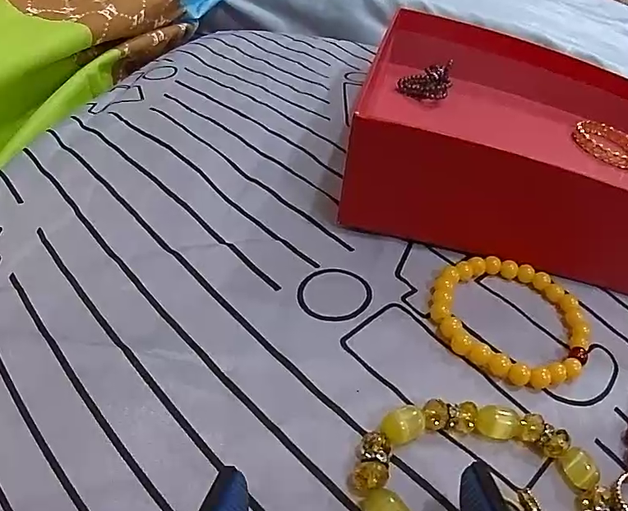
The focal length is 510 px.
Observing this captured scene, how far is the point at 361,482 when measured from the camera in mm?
120

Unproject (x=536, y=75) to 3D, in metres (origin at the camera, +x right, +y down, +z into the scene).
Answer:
(0.171, -0.149, 0.358)

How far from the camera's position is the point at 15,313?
0.153 m

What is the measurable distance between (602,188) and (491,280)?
5.8cm

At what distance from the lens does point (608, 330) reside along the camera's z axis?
0.177m

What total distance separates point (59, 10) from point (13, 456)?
0.333m

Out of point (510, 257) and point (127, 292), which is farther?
point (510, 257)

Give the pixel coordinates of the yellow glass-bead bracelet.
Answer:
(432,466)

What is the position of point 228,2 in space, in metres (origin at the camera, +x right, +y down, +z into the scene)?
(-0.093, -0.272, 0.486)

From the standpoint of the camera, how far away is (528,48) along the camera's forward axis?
1.139ft

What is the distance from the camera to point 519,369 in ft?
0.497

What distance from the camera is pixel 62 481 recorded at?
0.368 feet

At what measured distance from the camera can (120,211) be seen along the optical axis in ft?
0.656

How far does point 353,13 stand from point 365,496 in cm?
47.2

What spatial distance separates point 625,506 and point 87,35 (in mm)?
386

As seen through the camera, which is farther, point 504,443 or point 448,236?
point 448,236

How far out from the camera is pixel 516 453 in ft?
0.437

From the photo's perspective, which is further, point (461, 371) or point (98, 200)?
point (98, 200)
